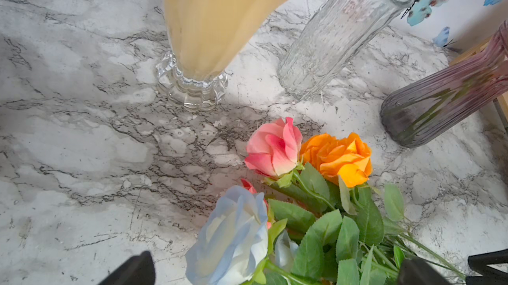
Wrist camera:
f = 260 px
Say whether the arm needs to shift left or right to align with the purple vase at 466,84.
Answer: right
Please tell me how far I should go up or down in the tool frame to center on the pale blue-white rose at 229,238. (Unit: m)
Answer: down: 0.067 metres
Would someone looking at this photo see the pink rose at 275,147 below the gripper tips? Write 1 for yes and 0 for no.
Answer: 0
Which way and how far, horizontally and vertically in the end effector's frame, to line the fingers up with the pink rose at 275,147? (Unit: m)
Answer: right: 0.001 metres / down: 0.051 metres
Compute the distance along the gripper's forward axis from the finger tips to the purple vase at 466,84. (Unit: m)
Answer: 0.284 metres
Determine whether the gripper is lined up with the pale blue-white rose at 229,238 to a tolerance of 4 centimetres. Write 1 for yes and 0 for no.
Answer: 0
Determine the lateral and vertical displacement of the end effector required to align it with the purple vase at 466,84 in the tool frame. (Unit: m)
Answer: right: 0.264 metres / down: 0.036 metres
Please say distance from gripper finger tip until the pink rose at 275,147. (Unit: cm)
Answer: 16.4 centimetres
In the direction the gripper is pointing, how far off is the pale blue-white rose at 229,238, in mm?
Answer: 69 millimetres
